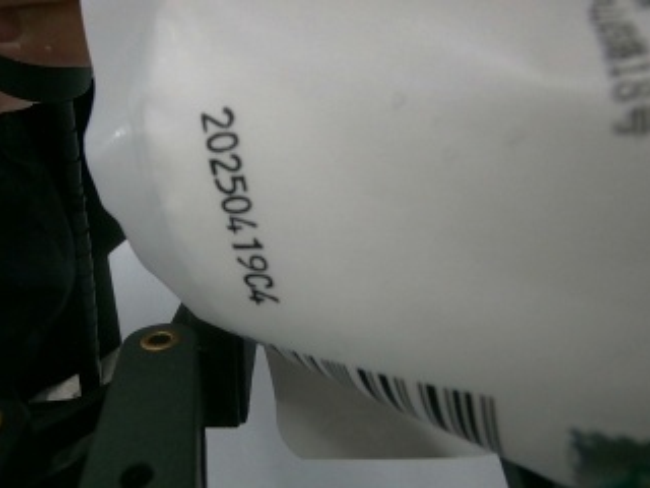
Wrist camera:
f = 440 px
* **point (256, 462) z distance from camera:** 19.1 cm
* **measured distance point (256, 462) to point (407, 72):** 18.7 cm
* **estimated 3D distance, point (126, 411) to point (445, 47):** 6.2 cm
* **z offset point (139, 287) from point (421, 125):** 28.4 cm
